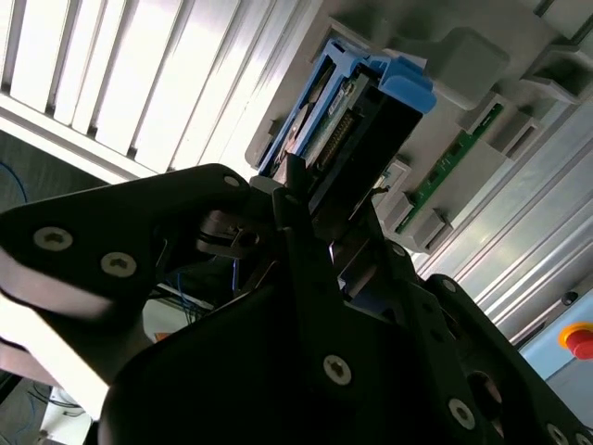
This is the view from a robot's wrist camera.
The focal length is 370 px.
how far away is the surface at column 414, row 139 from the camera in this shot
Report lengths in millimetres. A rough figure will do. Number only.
320
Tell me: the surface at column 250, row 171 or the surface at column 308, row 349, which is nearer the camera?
surface at column 308, row 349
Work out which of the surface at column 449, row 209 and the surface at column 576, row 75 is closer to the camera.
surface at column 576, row 75
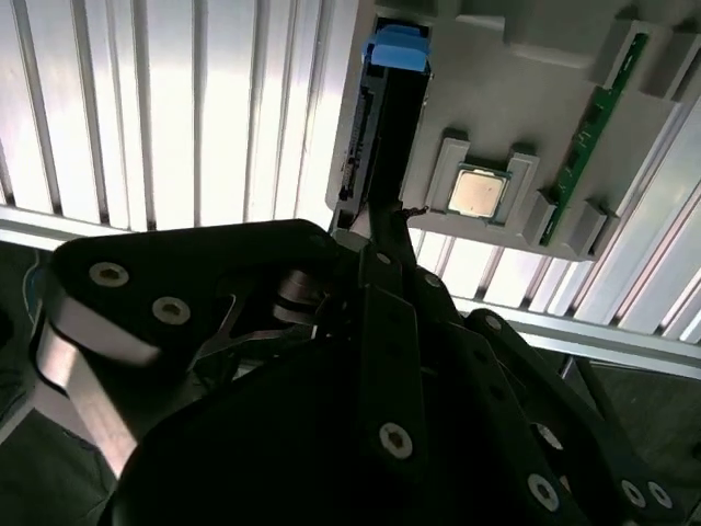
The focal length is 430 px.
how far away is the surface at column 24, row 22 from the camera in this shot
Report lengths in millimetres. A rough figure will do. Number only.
281
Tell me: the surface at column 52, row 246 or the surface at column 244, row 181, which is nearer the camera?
surface at column 244, row 181
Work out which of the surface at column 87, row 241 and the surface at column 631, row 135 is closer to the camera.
surface at column 87, row 241
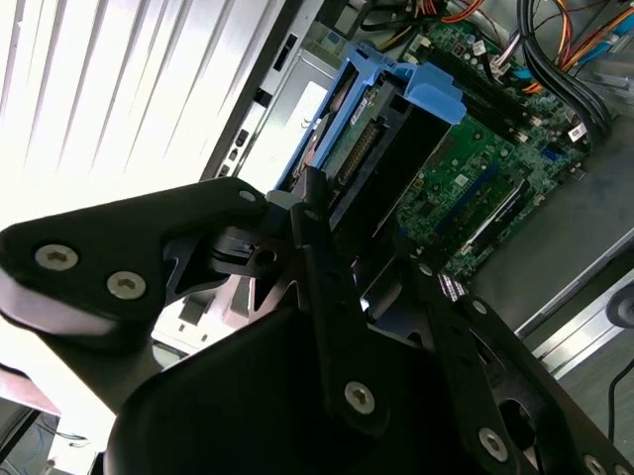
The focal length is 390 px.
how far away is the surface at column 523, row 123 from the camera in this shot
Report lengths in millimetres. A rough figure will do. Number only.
429
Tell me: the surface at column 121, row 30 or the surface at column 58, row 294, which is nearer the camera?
surface at column 58, row 294
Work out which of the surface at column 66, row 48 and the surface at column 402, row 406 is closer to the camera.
surface at column 402, row 406
